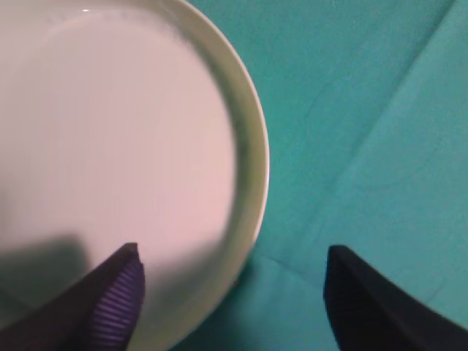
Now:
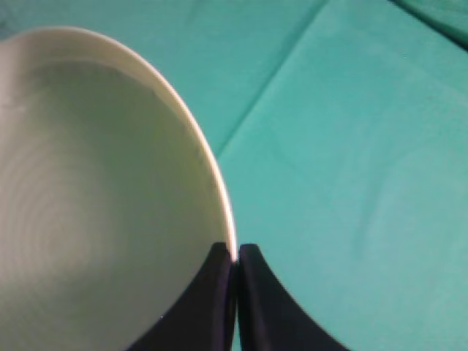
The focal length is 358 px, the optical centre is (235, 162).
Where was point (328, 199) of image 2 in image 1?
out of view
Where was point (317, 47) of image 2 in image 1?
out of view
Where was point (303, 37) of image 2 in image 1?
out of view
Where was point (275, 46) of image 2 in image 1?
out of view
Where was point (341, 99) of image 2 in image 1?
out of view
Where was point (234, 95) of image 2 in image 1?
out of view
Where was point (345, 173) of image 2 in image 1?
out of view
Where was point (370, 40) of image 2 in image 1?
out of view
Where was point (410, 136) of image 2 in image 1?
out of view
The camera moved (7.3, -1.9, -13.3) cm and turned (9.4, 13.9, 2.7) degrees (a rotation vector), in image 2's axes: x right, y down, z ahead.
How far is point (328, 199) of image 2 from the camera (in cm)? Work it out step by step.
Match in image 1: out of view, so can't triangulate
Estimated depth ≈ 27.6 cm
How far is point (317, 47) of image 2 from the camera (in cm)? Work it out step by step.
Match in image 1: out of view, so can't triangulate
Estimated depth ≈ 30.6 cm
